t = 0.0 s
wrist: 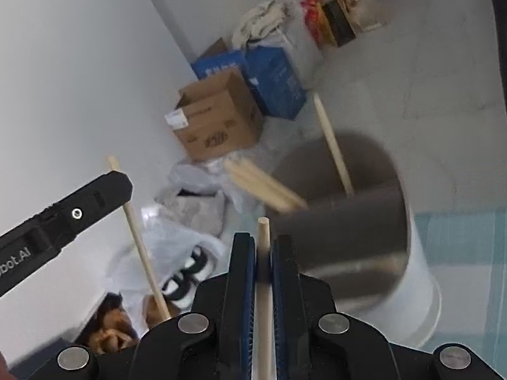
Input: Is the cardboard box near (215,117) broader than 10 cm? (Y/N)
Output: Y
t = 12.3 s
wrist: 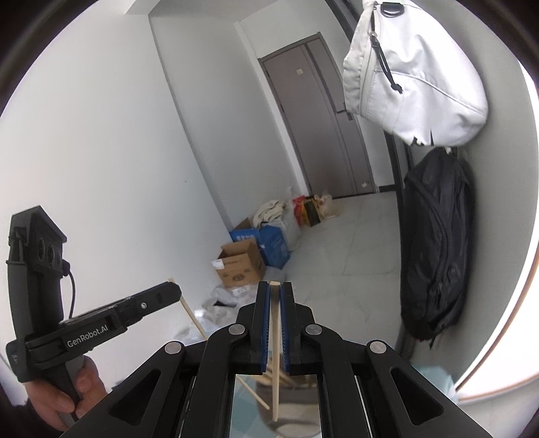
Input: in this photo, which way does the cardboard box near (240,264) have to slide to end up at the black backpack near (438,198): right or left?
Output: right
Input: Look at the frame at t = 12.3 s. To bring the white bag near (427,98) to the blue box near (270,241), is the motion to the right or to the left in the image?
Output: left
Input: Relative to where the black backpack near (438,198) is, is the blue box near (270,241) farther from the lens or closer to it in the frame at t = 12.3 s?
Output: farther
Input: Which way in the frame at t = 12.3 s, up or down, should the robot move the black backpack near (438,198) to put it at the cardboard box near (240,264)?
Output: down
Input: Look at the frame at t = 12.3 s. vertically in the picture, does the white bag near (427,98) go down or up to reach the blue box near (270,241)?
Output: down
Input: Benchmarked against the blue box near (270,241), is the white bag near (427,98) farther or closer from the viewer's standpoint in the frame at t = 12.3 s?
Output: closer
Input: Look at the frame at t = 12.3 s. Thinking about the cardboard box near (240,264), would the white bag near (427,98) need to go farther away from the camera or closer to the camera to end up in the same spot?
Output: farther
